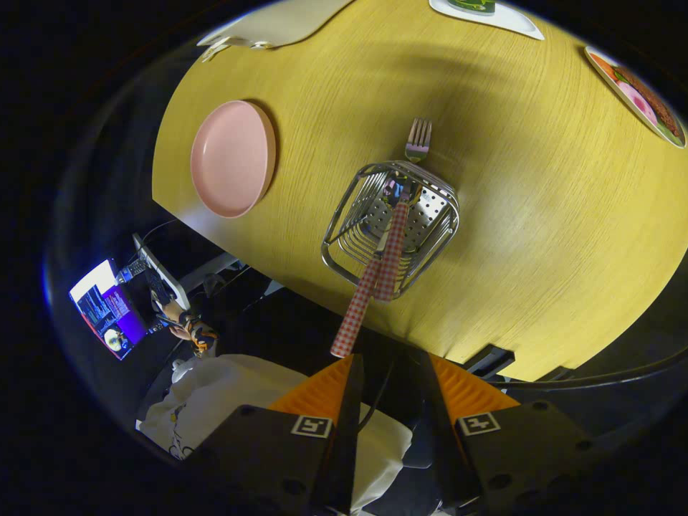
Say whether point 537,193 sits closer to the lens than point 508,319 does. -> yes
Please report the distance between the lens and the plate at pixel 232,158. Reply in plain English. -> In this image, the depth of the plate at pixel 232,158 is roughly 0.310 m.
